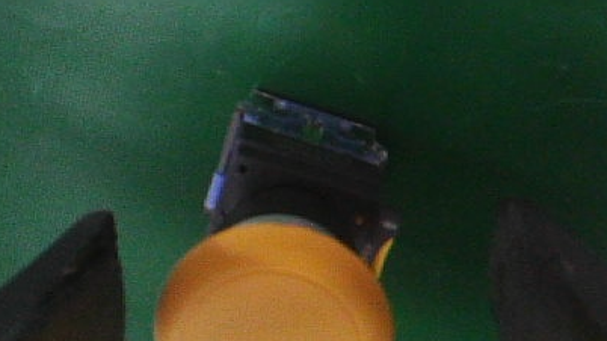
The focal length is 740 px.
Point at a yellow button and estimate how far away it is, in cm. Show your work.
Pixel: (274, 323)
Edges: (156, 331), (393, 331)
Size in the image = 393 - 156 = 237 px
Physical size ≈ 3.7 cm
Depth = focal length * physical size / size in the image = 740 * 3.7 / 237 = 11.6 cm
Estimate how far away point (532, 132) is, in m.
0.183
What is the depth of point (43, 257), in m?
0.097
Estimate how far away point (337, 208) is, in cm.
15.3
